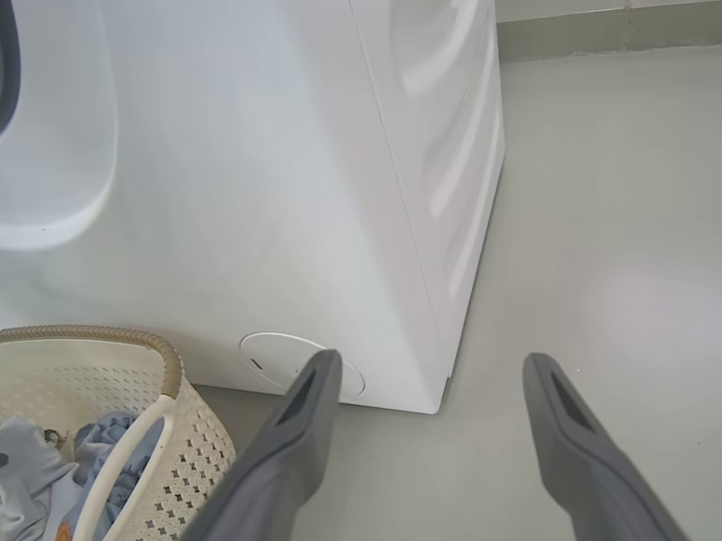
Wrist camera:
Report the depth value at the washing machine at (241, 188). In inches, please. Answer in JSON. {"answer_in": 9.5}
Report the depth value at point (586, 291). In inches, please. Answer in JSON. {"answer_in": 17.4}
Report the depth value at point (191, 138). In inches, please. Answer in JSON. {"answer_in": 9.0}
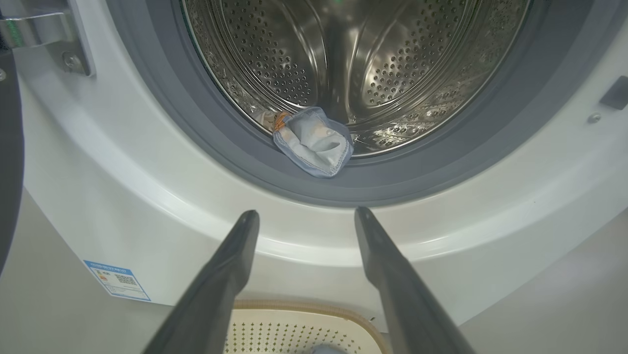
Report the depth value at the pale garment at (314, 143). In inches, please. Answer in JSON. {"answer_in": 10.4}
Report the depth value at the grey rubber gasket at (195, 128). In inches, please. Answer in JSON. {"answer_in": 7.6}
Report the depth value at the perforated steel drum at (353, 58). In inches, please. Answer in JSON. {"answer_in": 17.3}
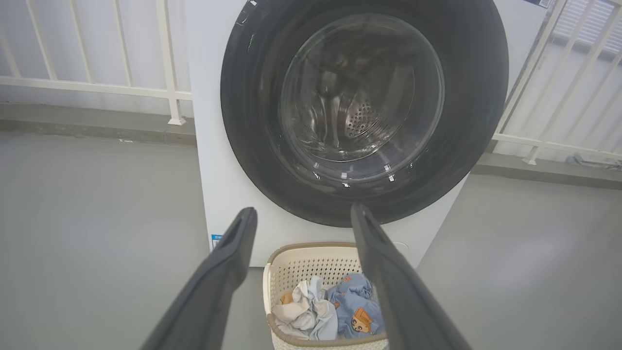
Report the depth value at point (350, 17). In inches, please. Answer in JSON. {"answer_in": 14.2}
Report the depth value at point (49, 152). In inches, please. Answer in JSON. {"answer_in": 38.9}
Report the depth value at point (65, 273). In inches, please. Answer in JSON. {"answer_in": 21.6}
